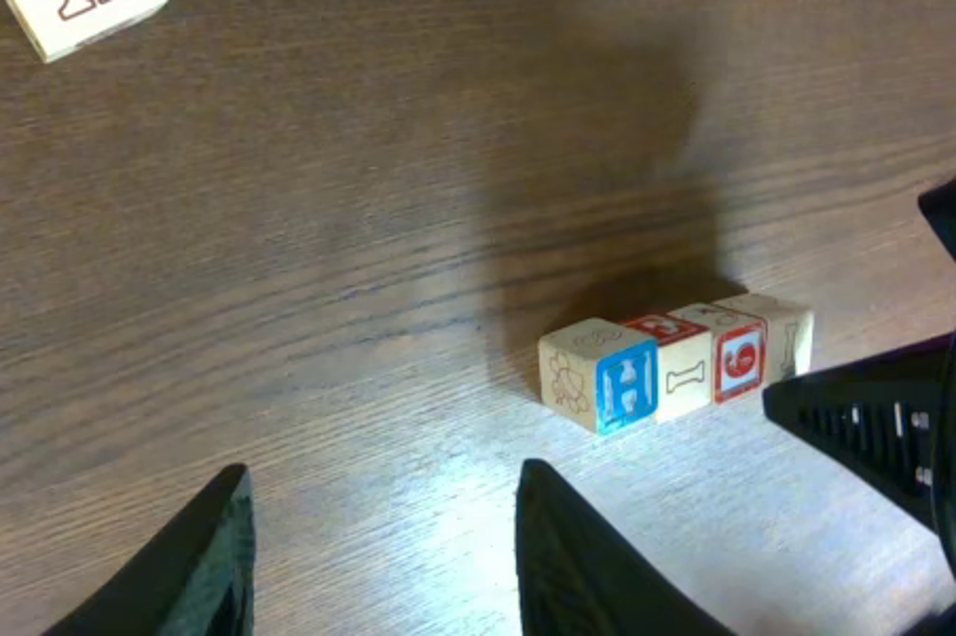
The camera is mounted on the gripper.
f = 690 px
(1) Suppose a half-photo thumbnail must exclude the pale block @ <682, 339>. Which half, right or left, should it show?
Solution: left
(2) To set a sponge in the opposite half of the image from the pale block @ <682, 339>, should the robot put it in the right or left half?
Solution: left
